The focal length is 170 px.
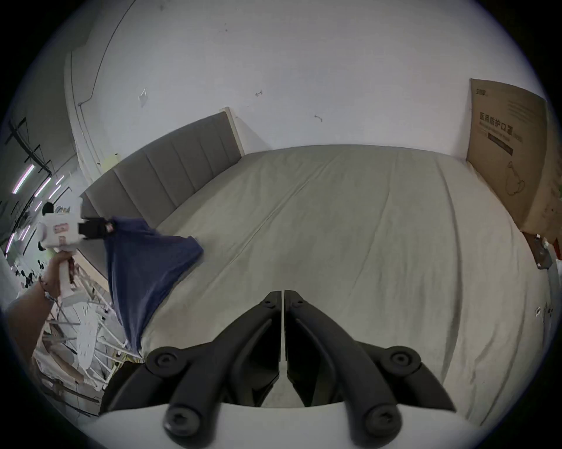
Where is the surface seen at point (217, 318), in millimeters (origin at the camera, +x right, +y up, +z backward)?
(-124, -183, -273)

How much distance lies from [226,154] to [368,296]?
107.8 cm

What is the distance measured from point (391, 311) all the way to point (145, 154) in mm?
976

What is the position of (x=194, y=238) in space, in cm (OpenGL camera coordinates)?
(-27.9, -4.5, -48.9)

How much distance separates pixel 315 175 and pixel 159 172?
71.0cm

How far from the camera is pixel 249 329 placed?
0.07 m

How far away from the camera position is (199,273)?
372 millimetres

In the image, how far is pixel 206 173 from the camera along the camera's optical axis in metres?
0.87

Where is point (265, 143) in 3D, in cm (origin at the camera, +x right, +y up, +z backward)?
(-10.7, 55.9, -105.4)

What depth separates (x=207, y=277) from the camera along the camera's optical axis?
1.165 ft

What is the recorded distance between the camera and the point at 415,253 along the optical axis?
0.871ft

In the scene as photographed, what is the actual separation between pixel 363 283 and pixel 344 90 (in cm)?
90.5

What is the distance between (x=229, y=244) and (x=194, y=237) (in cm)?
16.2

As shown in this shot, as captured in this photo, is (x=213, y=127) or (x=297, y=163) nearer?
(x=297, y=163)

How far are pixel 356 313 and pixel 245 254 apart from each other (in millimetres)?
271

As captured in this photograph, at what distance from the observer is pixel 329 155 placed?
73.5 centimetres

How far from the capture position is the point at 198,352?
0.05 m

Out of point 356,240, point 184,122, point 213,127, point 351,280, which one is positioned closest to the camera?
point 351,280

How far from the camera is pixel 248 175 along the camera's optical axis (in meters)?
0.77

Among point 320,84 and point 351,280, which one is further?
point 320,84

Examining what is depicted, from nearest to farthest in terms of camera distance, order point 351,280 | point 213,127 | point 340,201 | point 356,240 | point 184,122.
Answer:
point 351,280
point 356,240
point 340,201
point 213,127
point 184,122

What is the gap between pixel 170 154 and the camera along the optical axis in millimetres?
657
